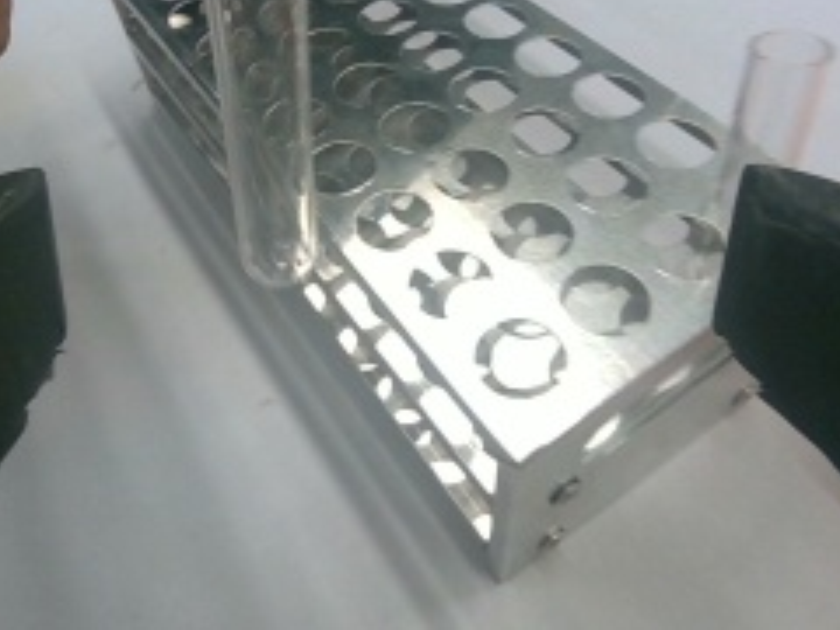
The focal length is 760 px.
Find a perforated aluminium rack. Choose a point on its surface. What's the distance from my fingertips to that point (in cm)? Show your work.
Where the fingertips would meet: pixel (395, 254), depth: about 11.2 cm
Perforated aluminium rack: pixel (512, 285), depth: about 16.7 cm
Ahead = object depth - fingertip depth = 16.7 - 11.2 = 5.5 cm
Right of the fingertips: about 3.0 cm
Down from the fingertips: about 1.0 cm
Distance = sqrt(ahead^2 + right^2 + down^2) = sqrt(5.5^2 + 3.0^2 + 1.0^2) = 6.3 cm
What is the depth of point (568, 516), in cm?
18.7
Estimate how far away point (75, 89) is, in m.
0.359
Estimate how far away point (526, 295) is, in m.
0.164
